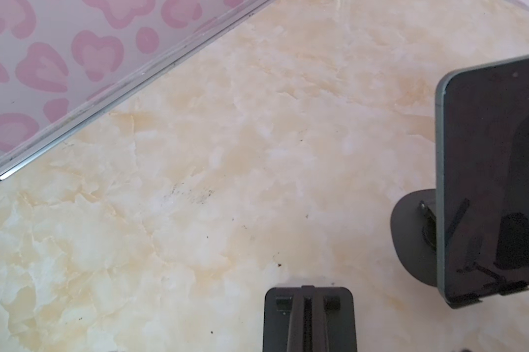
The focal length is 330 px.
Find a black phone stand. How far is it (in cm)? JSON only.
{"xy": [308, 313], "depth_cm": 22.7}
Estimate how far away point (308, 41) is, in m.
0.411
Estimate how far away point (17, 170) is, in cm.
35.6
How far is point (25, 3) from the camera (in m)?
0.352
